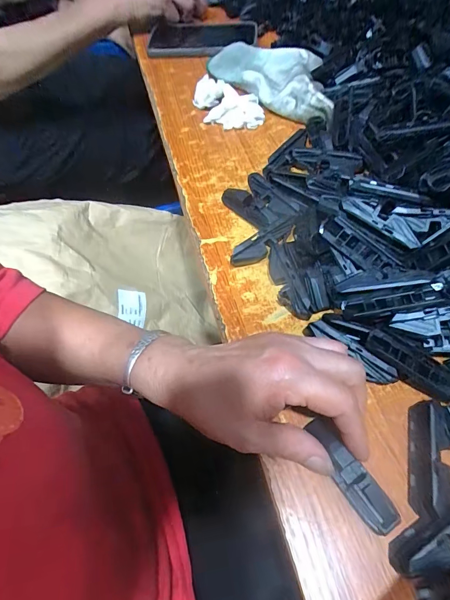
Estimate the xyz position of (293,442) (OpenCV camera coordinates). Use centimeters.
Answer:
(4.4, 9.1, 22.0)

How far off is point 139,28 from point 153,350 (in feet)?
1.940

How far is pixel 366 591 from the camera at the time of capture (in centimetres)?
20.5

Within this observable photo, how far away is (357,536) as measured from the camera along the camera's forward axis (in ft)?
0.714

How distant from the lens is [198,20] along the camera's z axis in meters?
0.578

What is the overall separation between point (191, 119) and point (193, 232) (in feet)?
0.639

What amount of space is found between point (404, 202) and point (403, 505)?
23.0cm

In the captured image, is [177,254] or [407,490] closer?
[407,490]

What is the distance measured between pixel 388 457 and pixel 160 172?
2.268 ft

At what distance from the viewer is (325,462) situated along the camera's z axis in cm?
22.3

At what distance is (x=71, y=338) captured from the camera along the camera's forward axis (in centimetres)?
26.8

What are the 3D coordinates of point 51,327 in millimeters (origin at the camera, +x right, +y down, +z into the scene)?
(-139, 22, 276)

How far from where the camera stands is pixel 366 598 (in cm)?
20.3

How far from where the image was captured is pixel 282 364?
204 millimetres

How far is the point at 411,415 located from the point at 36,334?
11.63 inches

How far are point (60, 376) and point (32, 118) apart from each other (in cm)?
49.5

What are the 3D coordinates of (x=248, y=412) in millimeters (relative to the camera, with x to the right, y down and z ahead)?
(14, 68, 209)

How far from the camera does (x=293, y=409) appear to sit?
257 millimetres

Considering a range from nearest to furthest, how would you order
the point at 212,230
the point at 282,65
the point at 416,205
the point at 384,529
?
the point at 384,529 < the point at 416,205 < the point at 212,230 < the point at 282,65

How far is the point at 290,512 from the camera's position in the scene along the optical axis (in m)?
0.225

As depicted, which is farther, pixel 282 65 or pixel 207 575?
pixel 282 65

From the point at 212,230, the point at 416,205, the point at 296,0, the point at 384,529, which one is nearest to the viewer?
the point at 384,529

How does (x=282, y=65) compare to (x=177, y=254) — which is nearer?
(x=282, y=65)
